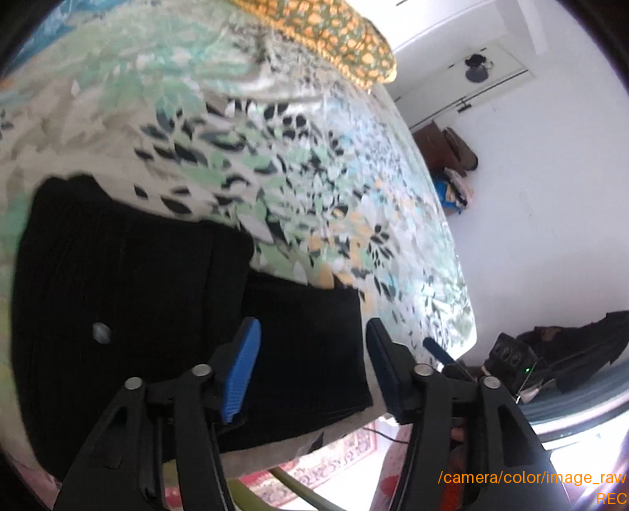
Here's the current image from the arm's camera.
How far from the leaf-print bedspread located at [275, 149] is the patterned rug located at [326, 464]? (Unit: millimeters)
1093

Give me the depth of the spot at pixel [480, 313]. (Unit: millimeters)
1767

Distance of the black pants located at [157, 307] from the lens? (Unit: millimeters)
178

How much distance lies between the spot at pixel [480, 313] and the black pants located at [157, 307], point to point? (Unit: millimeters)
2337

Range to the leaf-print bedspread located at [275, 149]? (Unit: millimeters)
381

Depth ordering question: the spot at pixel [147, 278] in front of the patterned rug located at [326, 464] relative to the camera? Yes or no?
Yes

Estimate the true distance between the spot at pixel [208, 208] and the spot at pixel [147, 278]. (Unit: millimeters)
114

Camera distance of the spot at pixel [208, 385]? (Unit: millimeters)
69

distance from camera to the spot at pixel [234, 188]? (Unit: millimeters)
299

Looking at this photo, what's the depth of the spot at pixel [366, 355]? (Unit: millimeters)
330

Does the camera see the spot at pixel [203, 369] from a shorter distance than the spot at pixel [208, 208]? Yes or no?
Yes

